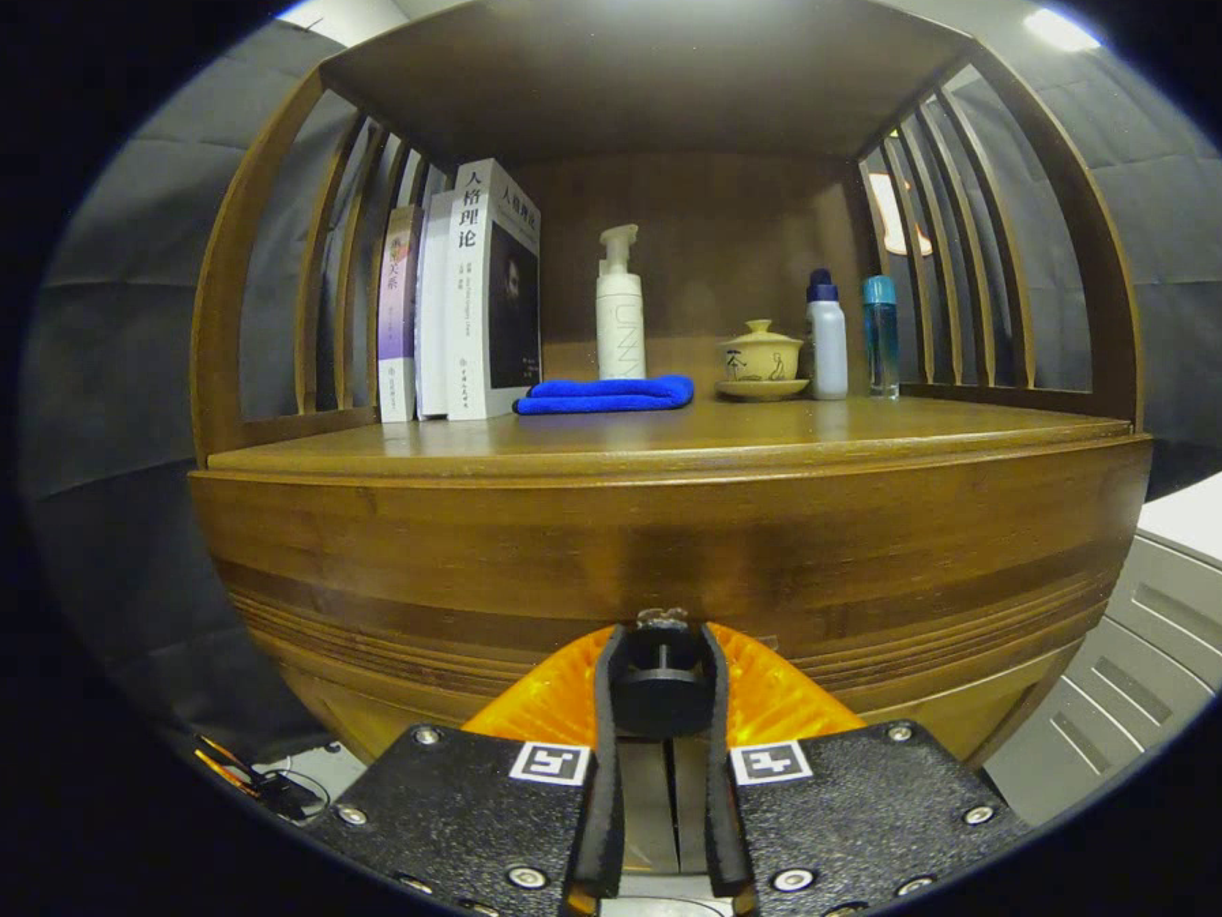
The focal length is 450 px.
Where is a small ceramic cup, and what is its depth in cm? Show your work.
Position in the image: (762, 353)
Opposite edges: (721, 350), (799, 350)
Span in the image = 799 - 721 = 78 px
Actual span ~ 6.8 cm
Depth = focal length * actual span / span in the image = 450 * 6.8 / 78 = 39.2 cm
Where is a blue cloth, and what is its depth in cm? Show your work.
Position in the image: (616, 394)
Opposite edges: (522, 398), (693, 391)
Span in the image = sqrt((693 - 522)**2 + (398 - 391)**2) = 171 px
Actual span ~ 13.8 cm
Depth = focal length * actual span / span in the image = 450 * 13.8 / 171 = 36.3 cm
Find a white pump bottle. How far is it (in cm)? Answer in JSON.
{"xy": [616, 285], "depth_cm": 37.2}
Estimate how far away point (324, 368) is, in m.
0.29
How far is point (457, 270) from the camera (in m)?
0.31
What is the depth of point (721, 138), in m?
0.40
